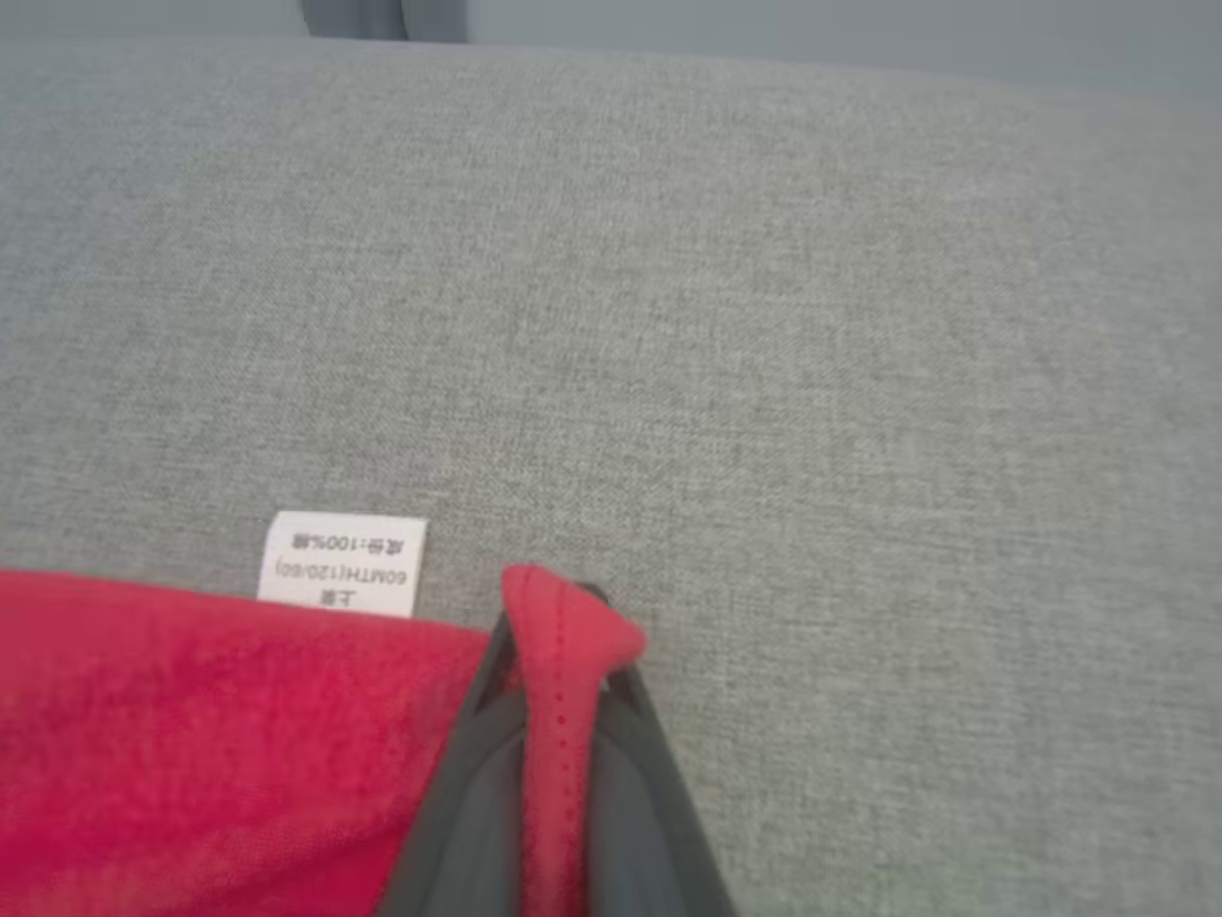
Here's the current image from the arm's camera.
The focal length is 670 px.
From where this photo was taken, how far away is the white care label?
Roughly 11.0 centimetres
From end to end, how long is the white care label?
Roughly 2.6 centimetres
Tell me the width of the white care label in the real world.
Roughly 1.6 centimetres
